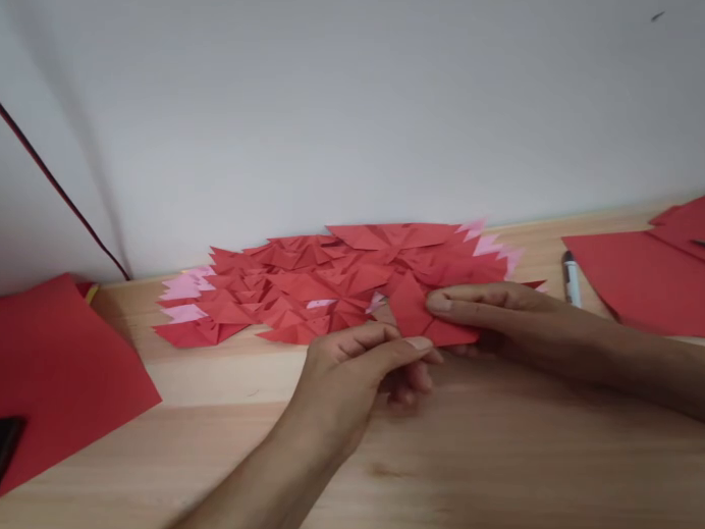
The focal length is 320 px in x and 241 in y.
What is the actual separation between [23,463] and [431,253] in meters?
0.463

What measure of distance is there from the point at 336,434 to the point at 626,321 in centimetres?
25.5

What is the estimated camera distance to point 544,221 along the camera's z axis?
0.400 m

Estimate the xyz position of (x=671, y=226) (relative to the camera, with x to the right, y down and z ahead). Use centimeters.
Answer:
(28.4, -4.2, 38.3)

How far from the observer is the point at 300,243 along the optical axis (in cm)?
35.8

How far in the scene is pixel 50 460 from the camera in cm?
20.9

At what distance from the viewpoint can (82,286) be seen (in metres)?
0.377

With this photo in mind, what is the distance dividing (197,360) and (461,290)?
24.7 cm

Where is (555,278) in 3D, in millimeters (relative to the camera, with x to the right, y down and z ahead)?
(176, 19, 342)

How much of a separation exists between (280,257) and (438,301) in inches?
7.04

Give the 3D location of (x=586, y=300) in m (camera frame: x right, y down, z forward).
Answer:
(0.187, 0.042, 0.318)

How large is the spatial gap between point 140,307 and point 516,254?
42.2 cm

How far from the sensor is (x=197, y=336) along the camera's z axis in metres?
0.301

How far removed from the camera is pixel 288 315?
12.26 inches

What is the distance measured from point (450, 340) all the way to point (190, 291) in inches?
11.12

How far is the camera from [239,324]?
0.307 metres

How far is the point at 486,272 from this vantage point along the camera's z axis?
337mm

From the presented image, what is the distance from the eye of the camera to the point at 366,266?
13.33 inches
